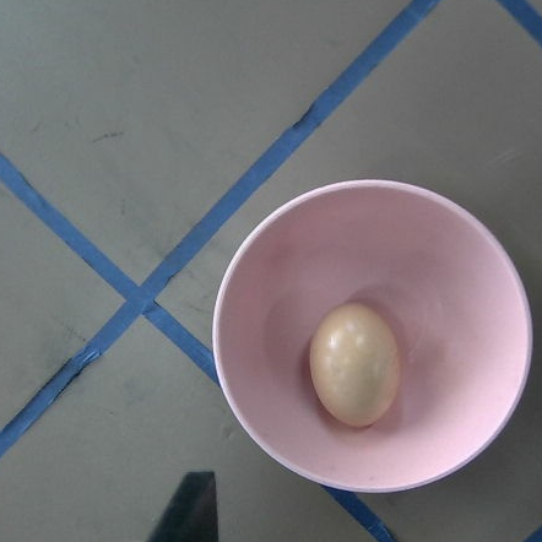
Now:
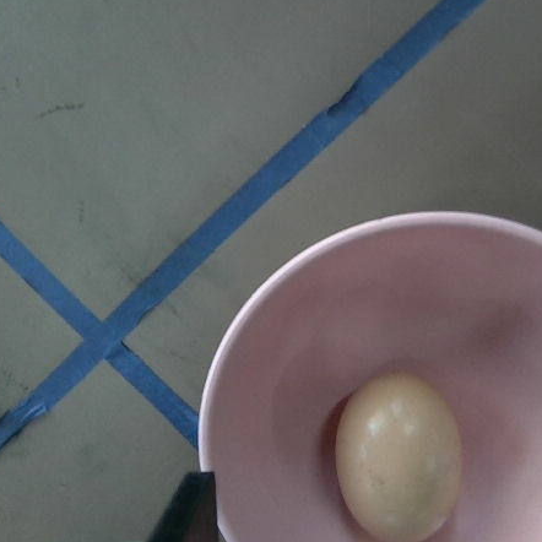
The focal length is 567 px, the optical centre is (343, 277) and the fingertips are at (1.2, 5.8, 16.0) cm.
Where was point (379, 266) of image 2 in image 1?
[328, 226]
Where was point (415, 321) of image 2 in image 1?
[361, 269]
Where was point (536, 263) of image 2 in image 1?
[433, 215]
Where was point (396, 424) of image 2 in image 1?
[349, 338]
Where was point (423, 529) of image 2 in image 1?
[375, 410]
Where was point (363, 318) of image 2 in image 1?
[323, 268]
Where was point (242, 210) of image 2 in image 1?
[236, 199]
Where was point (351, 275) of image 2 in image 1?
[309, 233]
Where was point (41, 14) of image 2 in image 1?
[92, 72]
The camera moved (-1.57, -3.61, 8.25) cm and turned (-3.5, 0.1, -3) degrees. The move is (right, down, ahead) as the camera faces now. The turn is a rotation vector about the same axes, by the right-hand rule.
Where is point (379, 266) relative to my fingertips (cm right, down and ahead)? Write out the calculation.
In image 1: (328, 226)
Lens distortion: small
Without the rotation = (328, 226) rotated by (3.5, -0.1, 3) degrees = (331, 190)
Disparity in y = 190 − 266 = -76 px
Pixels from centre = 190 − 277 = -87 px
Depth = (focal length × move down − pixels from centre × move ahead) ÷ disparity = (567 × (-3.61) − (-87) × 8.25) ÷ (-76) = (-2046.87 − (-717.75)) ÷ (-76) = -1329.12 ÷ (-76) = 17.5 cm
Right of the camera = (x − centre x) × depth ÷ focal length = (379 − 343) × 17.5 ÷ 567 = 1.1 cm
Down from the camera = (y − centre y) × depth ÷ focal length = (266 − 277) × 17.5 ÷ 567 = -0.3 cm
Offset = (right, down, depth) − fingertips = (1.1, -0.3, 17.5) − (1.2, 5.8, 16.0) = (-0.1, -6.1, 1.5) cm
Between the fingers? no
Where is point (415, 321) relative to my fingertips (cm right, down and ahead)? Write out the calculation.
In image 1: (361, 269)
Lens distortion: small
Without the rotation = (361, 269) rotated by (3.5, -0.1, 3) degrees = (361, 235)
Disparity in y = 235 − 321 = -86 px
Pixels from centre = 235 − 277 = -42 px
Depth = (focal length × move down − pixels from centre × move ahead) ÷ disparity = (567 × (-3.61) − (-42) × 8.25) ÷ (-86) = (-2046.87 − (-346.5)) ÷ (-86) = -1700.37 ÷ (-86) = 19.8 cm
Right of the camera = (x − centre x) × depth ÷ focal length = (415 − 343) × 19.8 ÷ 567 = 2.5 cm
Down from the camera = (y − centre y) × depth ÷ focal length = (321 − 277) × 19.8 ÷ 567 = 1.5 cm
Offset = (right, down, depth) − fingertips = (2.5, 1.5, 19.8) − (1.2, 5.8, 16.0) = (1.3, -4.3, 3.8) cm
Between the fingers? no
